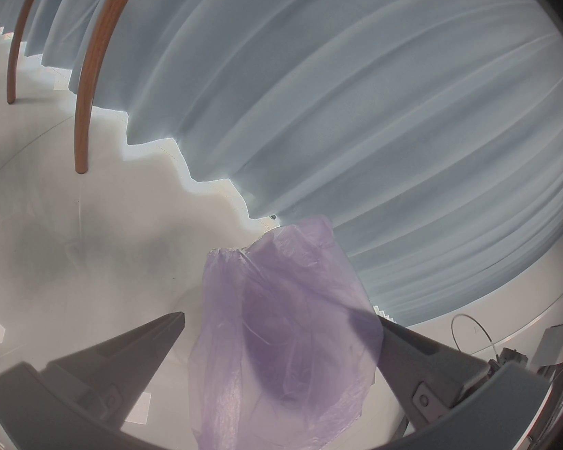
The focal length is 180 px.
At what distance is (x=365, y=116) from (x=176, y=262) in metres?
0.498

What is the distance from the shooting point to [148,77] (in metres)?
0.207

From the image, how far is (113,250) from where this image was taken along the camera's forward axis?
23.1 centimetres

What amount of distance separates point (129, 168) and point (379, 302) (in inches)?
59.98

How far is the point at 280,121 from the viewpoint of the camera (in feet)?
1.199

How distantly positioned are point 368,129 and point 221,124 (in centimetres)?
31.2

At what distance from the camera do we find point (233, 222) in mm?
498

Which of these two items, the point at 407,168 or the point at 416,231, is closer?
the point at 407,168

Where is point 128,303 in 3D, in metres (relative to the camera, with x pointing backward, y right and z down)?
(-0.218, -0.252, 0.133)

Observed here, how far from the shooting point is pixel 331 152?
0.376 m

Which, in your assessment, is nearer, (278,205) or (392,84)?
(392,84)

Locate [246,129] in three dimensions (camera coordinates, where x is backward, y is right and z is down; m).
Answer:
(-0.340, -0.071, -0.201)

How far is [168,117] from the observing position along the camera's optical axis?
32.4 centimetres

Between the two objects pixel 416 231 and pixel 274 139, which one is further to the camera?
pixel 416 231

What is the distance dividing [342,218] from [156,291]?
1.613 ft

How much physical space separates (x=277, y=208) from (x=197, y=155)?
0.260 metres

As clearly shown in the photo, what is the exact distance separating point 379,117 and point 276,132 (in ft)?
0.767

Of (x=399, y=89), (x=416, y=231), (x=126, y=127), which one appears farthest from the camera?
(x=416, y=231)

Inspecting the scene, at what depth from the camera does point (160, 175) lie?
1.214ft

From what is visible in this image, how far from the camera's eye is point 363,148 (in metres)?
0.354

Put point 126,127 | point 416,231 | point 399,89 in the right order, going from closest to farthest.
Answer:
point 399,89
point 126,127
point 416,231

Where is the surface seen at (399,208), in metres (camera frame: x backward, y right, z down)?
(-0.531, 0.389, -0.054)

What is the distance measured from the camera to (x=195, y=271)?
346 millimetres
